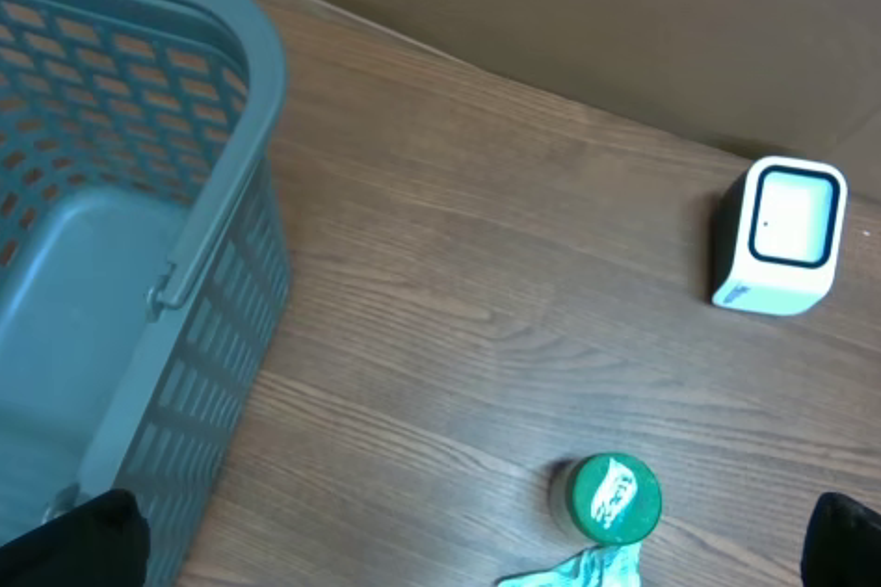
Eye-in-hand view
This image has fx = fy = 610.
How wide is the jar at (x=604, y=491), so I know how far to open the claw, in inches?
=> around 2.5 inches
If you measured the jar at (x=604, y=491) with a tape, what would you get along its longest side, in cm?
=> around 8.9 centimeters
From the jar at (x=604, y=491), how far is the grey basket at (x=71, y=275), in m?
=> around 0.486 meters
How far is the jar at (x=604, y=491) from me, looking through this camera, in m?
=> around 0.435 meters
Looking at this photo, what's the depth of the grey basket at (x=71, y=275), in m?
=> around 0.531 meters
